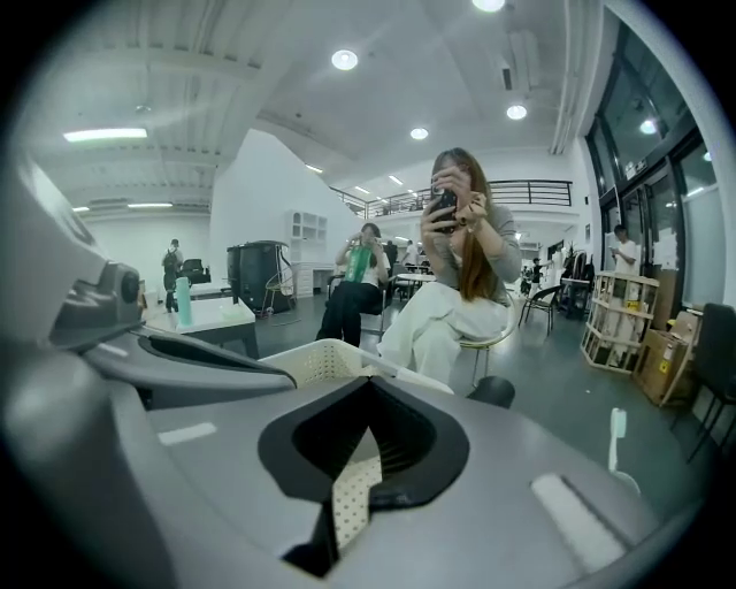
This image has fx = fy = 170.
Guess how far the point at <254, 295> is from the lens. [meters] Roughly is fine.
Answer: 2.15 meters
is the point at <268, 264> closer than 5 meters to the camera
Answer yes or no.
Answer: yes
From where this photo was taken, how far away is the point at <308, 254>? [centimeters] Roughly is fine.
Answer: 370 centimeters
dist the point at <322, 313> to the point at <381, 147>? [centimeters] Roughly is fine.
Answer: 582 centimeters
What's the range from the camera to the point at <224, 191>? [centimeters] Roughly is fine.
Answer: 216 centimeters
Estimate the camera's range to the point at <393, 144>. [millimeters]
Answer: 4666 millimeters
